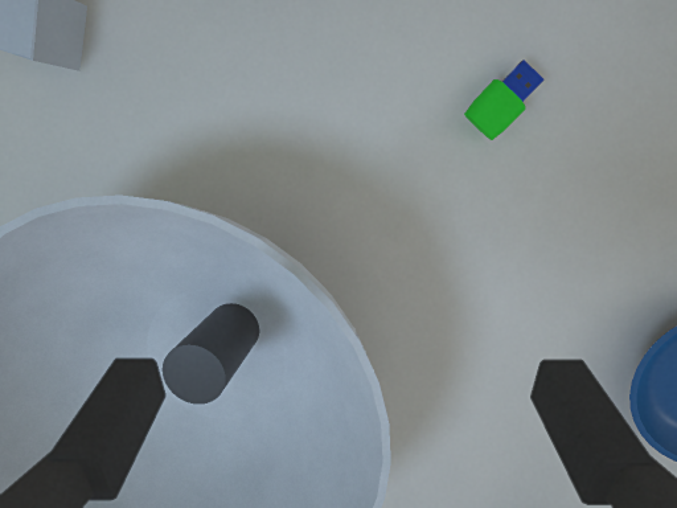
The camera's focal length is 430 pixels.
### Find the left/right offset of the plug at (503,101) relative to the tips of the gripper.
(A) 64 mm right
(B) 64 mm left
A

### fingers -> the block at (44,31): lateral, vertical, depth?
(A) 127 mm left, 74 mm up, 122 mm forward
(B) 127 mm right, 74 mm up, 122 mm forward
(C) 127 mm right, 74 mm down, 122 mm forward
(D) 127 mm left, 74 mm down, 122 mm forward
A

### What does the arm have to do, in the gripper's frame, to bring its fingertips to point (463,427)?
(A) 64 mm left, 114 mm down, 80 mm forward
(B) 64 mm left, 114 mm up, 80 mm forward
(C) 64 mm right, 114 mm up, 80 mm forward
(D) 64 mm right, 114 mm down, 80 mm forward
D

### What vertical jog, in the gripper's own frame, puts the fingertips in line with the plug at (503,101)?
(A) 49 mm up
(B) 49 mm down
A

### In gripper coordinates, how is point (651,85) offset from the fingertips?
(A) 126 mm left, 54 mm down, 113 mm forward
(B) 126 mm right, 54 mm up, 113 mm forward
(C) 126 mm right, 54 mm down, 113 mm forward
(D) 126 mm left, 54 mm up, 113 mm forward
B

